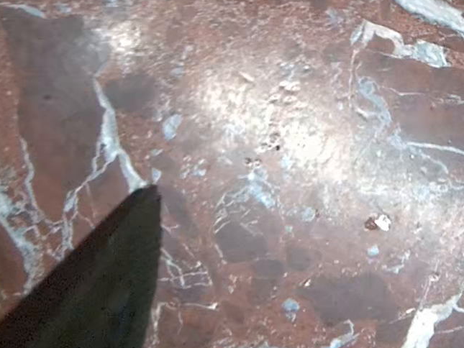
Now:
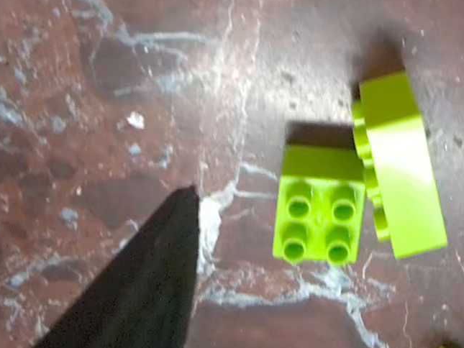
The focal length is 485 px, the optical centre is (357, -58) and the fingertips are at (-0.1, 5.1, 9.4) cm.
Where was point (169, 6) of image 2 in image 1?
[445, 119]
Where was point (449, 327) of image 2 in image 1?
out of view
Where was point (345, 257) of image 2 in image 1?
out of view
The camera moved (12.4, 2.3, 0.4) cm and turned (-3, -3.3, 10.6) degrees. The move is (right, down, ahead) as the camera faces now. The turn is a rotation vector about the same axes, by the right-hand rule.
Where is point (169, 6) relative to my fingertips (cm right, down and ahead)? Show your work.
In image 1: (445, 119)
Lens distortion: small
With the camera's turn undone = (445, 119) rotated by (3, 3.3, -10.6) degrees = (501, 72)
Parallax in x = 501 - 169 = 332 px
Pixels from centre = 501 - 357 = 144 px
Depth = (focal length * move right - pixels from centre * move ahead) / parallax = (485 * 12.4 - 144 * 0.4) / 332 = (6014 - 57.6) / 332 = 5956.4 / 332 = 17.9 cm
Right of the camera: about -7.0 cm
Down from the camera: about 2.2 cm
From the fingertips = (right, down, depth) - fingertips = (-7.0, 2.2, 17.9) - (-0.1, 5.1, 9.4) = (-6.9, -2.9, 8.5) cm
Is that point where the fingertips would close? no
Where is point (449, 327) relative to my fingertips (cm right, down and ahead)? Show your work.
In image 1: out of view, so can't triangulate
Depth by eye: about 21.4 cm
Right of the camera: about 4.0 cm
Down from the camera: about 15.9 cm
From the fingertips = (right, down, depth) - fingertips = (4.0, 15.9, 21.4) - (-0.1, 5.1, 9.4) = (4.1, 10.8, 12.0) cm
Is that point where the fingertips would close? no
